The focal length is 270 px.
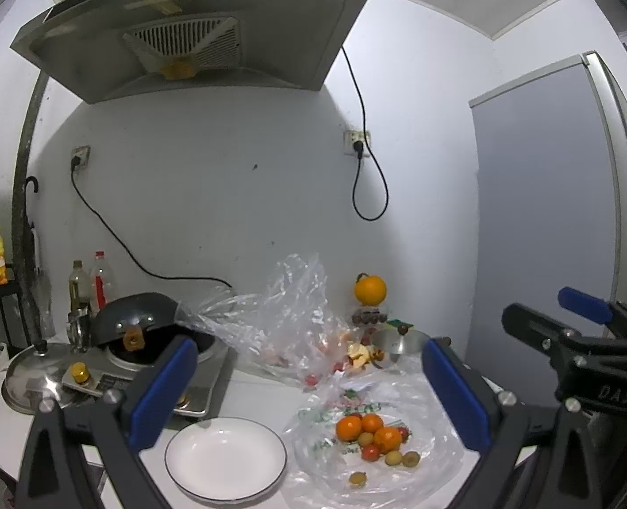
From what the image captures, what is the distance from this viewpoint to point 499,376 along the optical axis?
62.5 centimetres

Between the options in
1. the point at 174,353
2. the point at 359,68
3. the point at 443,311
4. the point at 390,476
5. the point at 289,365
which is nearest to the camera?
the point at 174,353

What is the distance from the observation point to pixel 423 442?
342 millimetres

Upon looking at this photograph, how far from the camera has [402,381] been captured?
0.459 meters

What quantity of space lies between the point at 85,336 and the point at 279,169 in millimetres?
797

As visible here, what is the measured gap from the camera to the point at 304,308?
576 millimetres

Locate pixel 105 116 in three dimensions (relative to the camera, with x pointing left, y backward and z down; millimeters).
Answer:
(754, -674, -515)

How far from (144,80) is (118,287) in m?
0.735

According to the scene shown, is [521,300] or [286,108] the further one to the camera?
[286,108]

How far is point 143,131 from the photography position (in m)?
0.717

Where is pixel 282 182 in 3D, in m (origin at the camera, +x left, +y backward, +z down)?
(0.096, -0.826, -0.225)

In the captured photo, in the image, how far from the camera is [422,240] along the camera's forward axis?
0.936 m

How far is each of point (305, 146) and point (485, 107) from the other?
2.013 ft

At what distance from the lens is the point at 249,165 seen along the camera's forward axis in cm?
80.2

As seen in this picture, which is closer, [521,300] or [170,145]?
[521,300]

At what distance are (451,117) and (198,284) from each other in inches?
46.02

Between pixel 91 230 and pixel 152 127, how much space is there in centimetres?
41.2

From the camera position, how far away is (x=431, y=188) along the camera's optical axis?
0.930 metres

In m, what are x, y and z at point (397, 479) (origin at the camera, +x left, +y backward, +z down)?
(-0.122, -0.270, 0.316)

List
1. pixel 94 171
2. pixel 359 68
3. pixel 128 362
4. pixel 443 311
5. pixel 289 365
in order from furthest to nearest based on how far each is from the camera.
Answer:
pixel 443 311 > pixel 359 68 > pixel 94 171 > pixel 289 365 > pixel 128 362

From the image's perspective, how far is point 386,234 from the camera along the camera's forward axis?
90.7 cm

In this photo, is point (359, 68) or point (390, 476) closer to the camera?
point (390, 476)

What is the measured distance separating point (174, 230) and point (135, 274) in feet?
0.676
